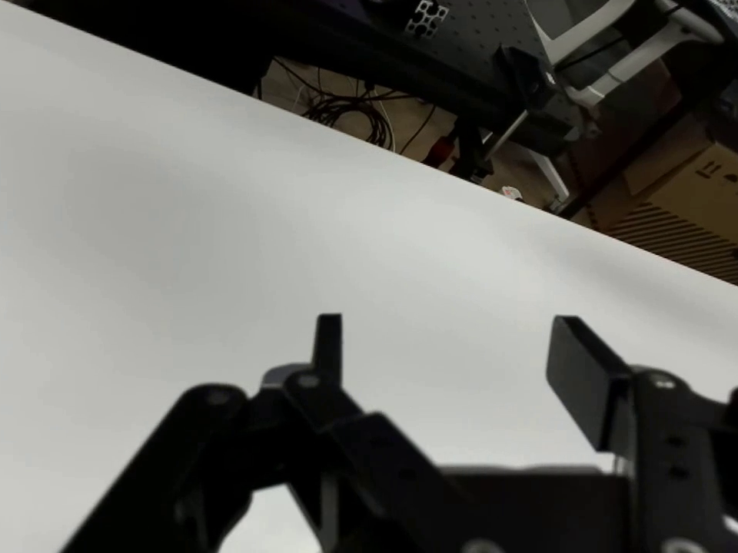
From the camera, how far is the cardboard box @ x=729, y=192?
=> Approx. 199 centimetres
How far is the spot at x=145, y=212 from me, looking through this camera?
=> Approx. 32 centimetres
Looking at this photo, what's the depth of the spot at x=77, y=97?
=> Approx. 34 centimetres
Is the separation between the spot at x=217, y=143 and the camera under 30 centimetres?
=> No
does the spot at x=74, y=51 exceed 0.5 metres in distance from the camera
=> No
